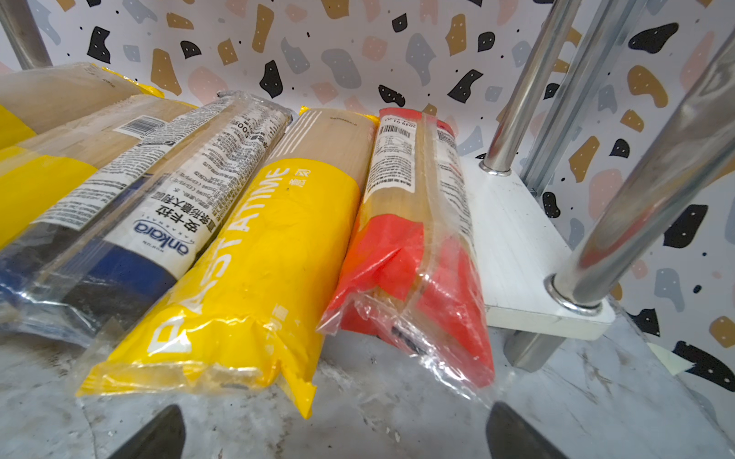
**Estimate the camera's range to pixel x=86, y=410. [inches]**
6.1 inches.

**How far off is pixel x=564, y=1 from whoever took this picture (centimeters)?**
24.8 centimeters.

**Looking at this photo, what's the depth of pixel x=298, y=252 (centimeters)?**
13.6 centimeters.

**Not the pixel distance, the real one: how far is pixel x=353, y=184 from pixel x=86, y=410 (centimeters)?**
20.2 centimeters.

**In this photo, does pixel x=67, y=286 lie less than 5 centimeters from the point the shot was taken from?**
No.

